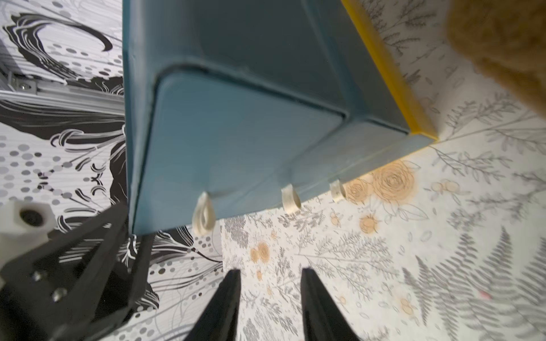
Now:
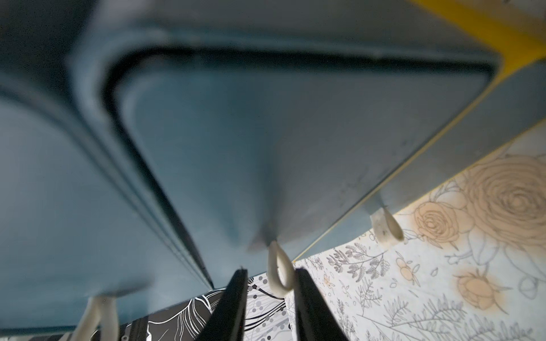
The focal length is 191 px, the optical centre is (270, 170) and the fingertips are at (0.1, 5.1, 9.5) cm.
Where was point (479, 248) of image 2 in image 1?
[373, 202]
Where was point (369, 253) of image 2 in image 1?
[313, 211]
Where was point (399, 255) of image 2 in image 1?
[332, 210]
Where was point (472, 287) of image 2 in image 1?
[366, 223]
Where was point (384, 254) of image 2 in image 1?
[323, 210]
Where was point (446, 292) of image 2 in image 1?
[354, 228]
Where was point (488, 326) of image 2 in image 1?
[369, 241]
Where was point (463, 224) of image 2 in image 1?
[369, 191]
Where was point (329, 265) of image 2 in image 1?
[279, 223]
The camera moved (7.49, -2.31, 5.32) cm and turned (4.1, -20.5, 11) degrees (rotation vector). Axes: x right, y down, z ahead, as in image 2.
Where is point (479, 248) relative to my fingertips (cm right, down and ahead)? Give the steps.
Match in image 1: (373, 202)
Lens distortion: small
Without the rotation = (373, 202) rotated by (-4.1, 20.5, -11) degrees = (499, 194)
Shift in y = 194 - 248 = -54 px
Pixels from centre = 194 - 170 = 24 px
Depth = (focal length × move down - pixels from centre × move ahead) / shift = (191 × (-2.31) - 24 × 5.32) / (-54) = (-441.21 - 127.68) / (-54) = -568.89 / (-54) = 10.5 cm
Right of the camera ≈ 11.5 cm
Down from the camera ≈ 4.0 cm
Offset = (right, down, depth) - fingertips = (11.5, 4.0, 10.5) - (0.1, 5.1, 9.5) = (11.4, -1.1, 1.0) cm
Would the fingertips close on that exact spot? no
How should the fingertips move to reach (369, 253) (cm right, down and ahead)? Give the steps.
Match in image 1: (313, 211)
Lens distortion: small
Without the rotation = (313, 211) rotated by (-4.1, 20.5, -11) degrees = (407, 216)
Shift in x = 407 - 369 = 38 px
Pixels from centre = 407 - 270 = 137 px
Depth = (focal length × move right - pixels from centre × move ahead) / shift = (191 × 7.49 - 137 × 5.32) / 38 = (1430.59 - 728.84) / 38 = 701.75 / 38 = 18.5 cm
Right of the camera ≈ 9.7 cm
Down from the camera ≈ 7.5 cm
Offset = (right, down, depth) - fingertips = (9.7, 7.5, 18.5) - (0.1, 5.1, 9.5) = (9.6, 2.4, 9.0) cm
Would the fingertips close on that exact spot? no
